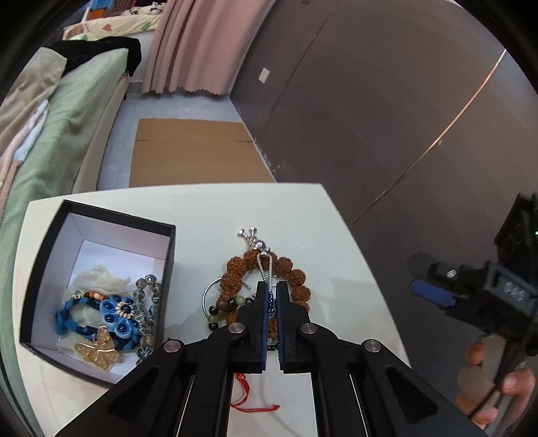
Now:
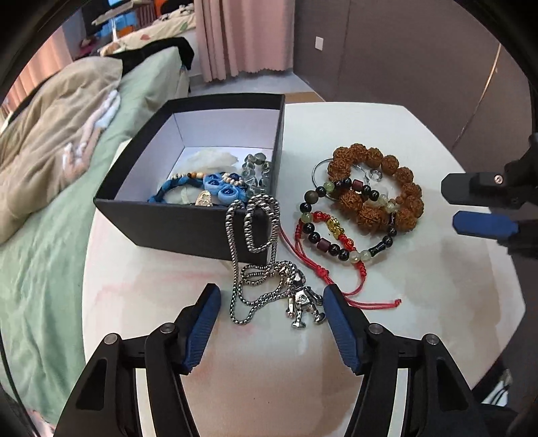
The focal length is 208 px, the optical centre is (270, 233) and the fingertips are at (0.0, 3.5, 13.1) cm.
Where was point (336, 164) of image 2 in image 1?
[228, 281]
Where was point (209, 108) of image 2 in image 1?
[105, 220]
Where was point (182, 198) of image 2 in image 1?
[84, 316]
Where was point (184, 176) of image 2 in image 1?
[84, 297]
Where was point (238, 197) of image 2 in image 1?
[131, 336]
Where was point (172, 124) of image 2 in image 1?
[71, 222]
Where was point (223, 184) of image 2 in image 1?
[117, 319]
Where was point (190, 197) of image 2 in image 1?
[91, 317]
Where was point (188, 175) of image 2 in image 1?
[87, 295]
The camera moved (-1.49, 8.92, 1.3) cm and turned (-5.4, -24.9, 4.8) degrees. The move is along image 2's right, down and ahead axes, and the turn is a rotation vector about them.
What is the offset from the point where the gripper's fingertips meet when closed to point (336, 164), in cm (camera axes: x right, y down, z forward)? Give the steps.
In image 1: (228, 281)
Lens distortion: too large to triangulate
Estimated depth ≈ 15.5 cm
Right of the camera ≈ 5.3 cm
Down from the camera ≈ -5.6 cm
From the fingertips = (right, down, depth) - fingertips = (5.3, -5.6, 15.5) - (0.0, 3.5, 13.1) = (5.3, -9.1, 2.4) cm
Between the fingers? no
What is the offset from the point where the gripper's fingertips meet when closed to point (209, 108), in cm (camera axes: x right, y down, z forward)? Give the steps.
In image 1: (105, 220)
Lens distortion: too large to triangulate
Estimated depth ≈ 14.6 cm
Right of the camera ≈ -5.2 cm
Down from the camera ≈ -10.6 cm
From the fingertips = (right, down, depth) - fingertips = (-5.2, -10.6, 14.6) - (0.0, 3.5, 13.1) = (-5.2, -14.1, 1.5) cm
Between the fingers? no
